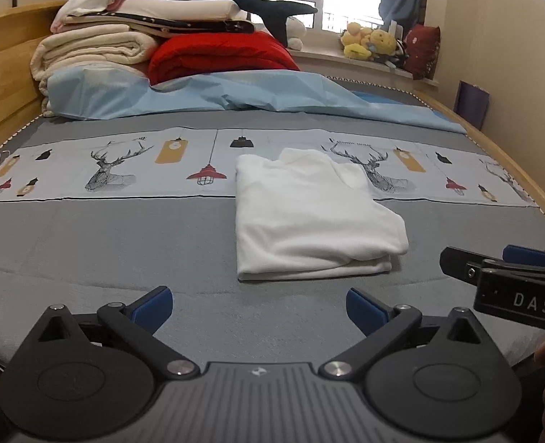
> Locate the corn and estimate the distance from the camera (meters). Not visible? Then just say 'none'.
none
> Figure out whether the spot at (x=309, y=96) or the spot at (x=129, y=332) is nearer the camera.
spot at (x=129, y=332)
> Point to a grey bedsheet, then give the depth in meters. Not visible? Then just say 'none'.
(x=106, y=243), 0.363 m
